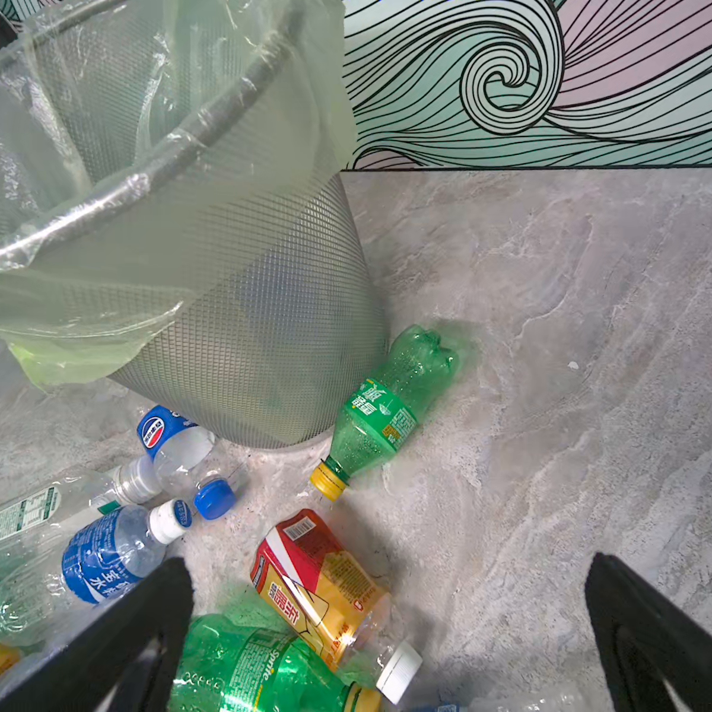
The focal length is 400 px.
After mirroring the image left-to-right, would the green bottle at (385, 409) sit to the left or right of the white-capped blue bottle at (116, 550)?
left
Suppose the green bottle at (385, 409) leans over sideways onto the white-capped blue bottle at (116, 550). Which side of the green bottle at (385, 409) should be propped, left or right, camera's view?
left
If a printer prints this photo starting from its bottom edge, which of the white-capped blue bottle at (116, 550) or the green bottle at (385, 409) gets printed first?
the white-capped blue bottle
